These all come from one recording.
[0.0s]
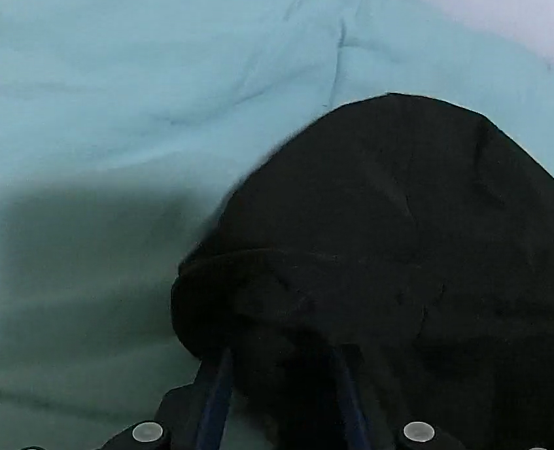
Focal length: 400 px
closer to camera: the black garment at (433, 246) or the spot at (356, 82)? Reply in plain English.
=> Of the black garment at (433, 246) and the spot at (356, 82), the camera is closer to the black garment at (433, 246).
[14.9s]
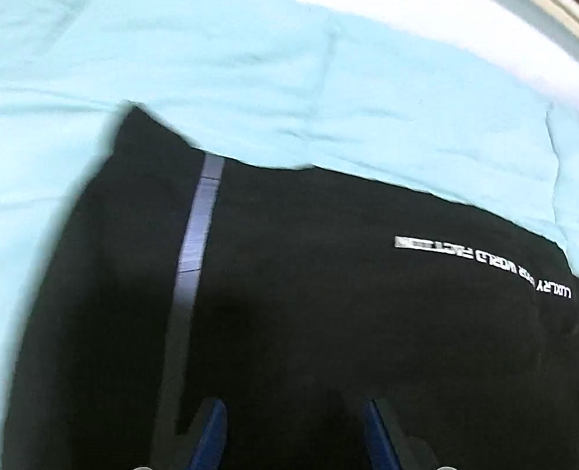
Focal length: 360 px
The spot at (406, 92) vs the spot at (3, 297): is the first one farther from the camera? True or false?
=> true
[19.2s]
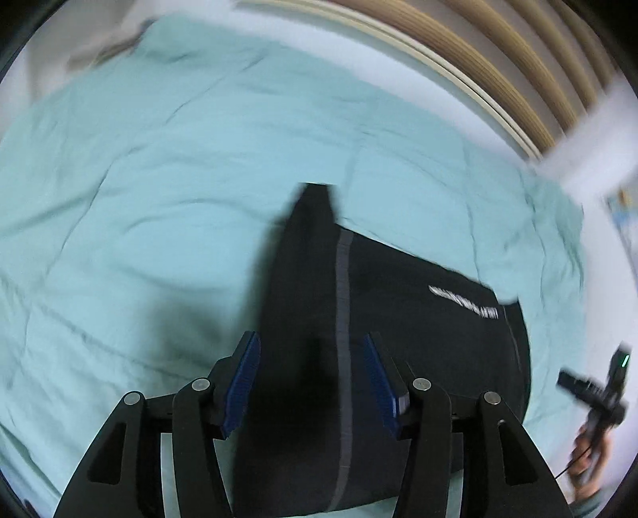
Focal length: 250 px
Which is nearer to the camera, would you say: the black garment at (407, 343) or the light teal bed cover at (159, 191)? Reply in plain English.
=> Of the light teal bed cover at (159, 191) and the black garment at (407, 343), the one nearer the lens is the black garment.
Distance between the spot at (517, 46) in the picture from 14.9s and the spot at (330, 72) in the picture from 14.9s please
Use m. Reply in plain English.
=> A string stretched from the spot at (517, 46) in the picture from 14.9s to the spot at (330, 72) in the picture from 14.9s would measure 0.417 m.
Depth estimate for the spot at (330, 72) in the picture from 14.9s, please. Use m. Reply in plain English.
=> From the lens, the spot at (330, 72) in the picture from 14.9s is about 0.424 m away.
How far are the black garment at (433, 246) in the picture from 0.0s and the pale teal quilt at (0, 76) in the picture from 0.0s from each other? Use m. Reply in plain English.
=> The real-world distance between the black garment at (433, 246) in the picture from 0.0s and the pale teal quilt at (0, 76) in the picture from 0.0s is approximately 0.213 m.
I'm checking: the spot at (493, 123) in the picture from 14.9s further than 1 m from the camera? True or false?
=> false
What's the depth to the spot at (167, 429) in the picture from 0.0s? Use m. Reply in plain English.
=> The distance between the camera and the spot at (167, 429) in the picture from 0.0s comes out to 0.075 m.
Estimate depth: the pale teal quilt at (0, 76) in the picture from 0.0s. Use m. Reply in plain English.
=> The distance from the camera to the pale teal quilt at (0, 76) in the picture from 0.0s is 0.146 m.
